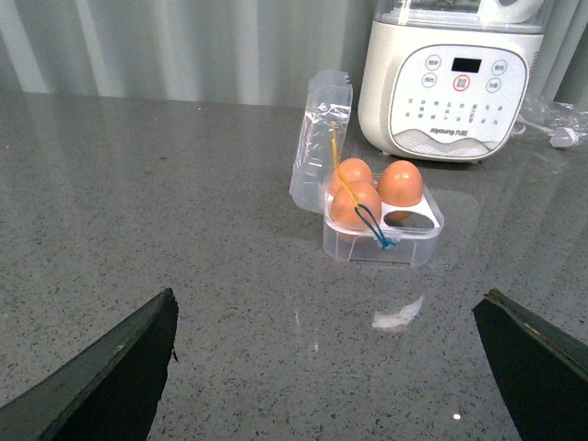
> Give the depth of pixel x=515, y=98 relative to the camera. Give it in cm. Roughly is fine. Format: JSON
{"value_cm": 43}
> How far does pixel x=270, y=22 sit from pixel x=120, y=296? Give it in cm. Roughly is fine. Format: JSON
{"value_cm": 58}
> Is the camera closer to pixel x=120, y=296 than to pixel x=270, y=22? Format: JSON
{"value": true}
> Between pixel x=24, y=139 and pixel x=40, y=281, which is nearer the lens? Format: JSON
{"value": "pixel x=40, y=281"}
> Estimate, in the real 3D scene, the distance from pixel x=394, y=136 to pixel x=17, y=191. Give it in cm. Roughly is fine. Format: JSON
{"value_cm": 44}
